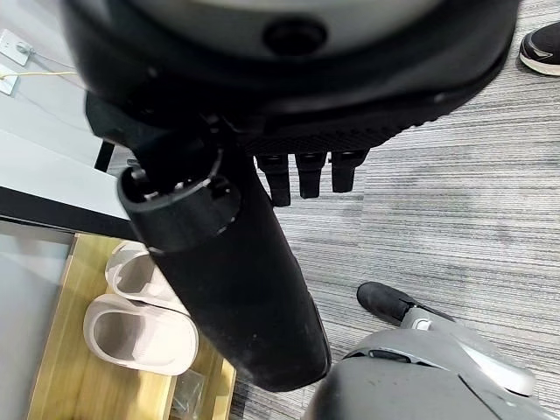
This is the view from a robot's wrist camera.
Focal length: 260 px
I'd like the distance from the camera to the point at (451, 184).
57.7 cm
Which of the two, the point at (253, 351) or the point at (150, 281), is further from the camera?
The point at (150, 281)
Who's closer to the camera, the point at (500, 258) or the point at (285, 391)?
The point at (285, 391)
